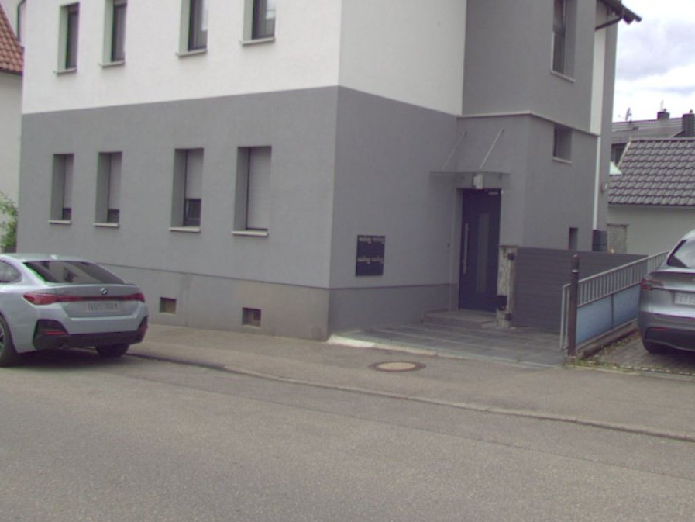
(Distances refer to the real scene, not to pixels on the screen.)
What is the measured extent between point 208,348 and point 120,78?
6.82 m

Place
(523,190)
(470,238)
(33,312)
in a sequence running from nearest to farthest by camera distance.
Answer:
1. (33,312)
2. (523,190)
3. (470,238)

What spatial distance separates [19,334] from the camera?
9.97 meters

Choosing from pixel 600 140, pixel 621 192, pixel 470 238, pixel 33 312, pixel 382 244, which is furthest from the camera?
pixel 621 192

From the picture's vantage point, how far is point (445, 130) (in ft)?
47.8

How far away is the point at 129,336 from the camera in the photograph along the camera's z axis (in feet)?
34.8

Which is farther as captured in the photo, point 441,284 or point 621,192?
point 621,192

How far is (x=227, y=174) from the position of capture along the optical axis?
546 inches

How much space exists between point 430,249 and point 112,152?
689 cm

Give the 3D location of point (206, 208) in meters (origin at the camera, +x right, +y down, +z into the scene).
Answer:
(-2.55, -0.95, 14.24)

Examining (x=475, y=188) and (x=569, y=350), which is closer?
(x=569, y=350)

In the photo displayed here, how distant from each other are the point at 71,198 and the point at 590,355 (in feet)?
40.5

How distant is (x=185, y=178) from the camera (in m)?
15.0

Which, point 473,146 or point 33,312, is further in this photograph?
point 473,146

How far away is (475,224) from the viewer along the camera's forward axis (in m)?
15.0

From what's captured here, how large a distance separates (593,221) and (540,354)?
6030 mm

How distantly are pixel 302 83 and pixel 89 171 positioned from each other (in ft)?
20.6

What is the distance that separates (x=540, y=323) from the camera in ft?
44.5

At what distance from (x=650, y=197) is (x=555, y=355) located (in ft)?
44.9

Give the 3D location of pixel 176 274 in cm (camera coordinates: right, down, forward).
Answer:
(-321, 23, 1482)

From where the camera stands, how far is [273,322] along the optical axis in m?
13.1

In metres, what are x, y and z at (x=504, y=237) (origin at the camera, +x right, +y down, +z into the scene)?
(2.94, -0.42, 14.24)

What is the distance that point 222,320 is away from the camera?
13.9m
